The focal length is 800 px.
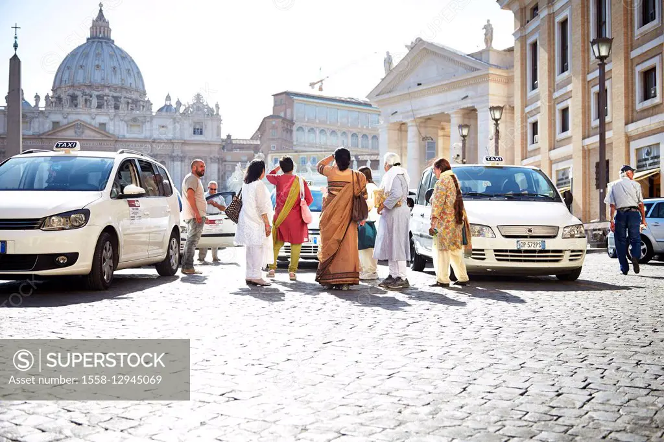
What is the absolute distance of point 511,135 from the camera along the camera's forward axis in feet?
170

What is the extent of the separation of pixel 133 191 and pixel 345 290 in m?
3.02

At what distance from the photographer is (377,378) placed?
4648 mm

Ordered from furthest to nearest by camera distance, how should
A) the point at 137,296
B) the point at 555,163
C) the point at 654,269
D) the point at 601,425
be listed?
the point at 555,163 > the point at 654,269 > the point at 137,296 > the point at 601,425

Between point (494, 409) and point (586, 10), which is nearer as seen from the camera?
point (494, 409)

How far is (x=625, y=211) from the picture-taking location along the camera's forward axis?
43.1 feet

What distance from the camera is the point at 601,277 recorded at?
12602 millimetres

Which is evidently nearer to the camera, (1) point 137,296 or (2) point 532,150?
(1) point 137,296

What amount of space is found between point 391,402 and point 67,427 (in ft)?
5.11

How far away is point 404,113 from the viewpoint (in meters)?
61.6

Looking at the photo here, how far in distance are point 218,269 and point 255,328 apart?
8.32m

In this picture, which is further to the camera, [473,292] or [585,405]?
[473,292]

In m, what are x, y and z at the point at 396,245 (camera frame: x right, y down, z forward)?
(0.83, 0.32, 10.34)

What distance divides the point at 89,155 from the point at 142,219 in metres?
1.13

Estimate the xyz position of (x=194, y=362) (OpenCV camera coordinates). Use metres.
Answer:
(-0.87, 0.89, 5.07)

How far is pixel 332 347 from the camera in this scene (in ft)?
18.7

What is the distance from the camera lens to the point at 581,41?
3306 cm

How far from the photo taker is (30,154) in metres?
11.0

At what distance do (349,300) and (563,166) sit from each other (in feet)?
96.3

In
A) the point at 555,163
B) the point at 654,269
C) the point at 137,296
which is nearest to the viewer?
the point at 137,296

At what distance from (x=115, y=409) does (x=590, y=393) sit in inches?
97.1

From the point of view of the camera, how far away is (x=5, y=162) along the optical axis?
1084cm

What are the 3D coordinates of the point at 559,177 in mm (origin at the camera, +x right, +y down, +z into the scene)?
(10470, -2016, 37000)
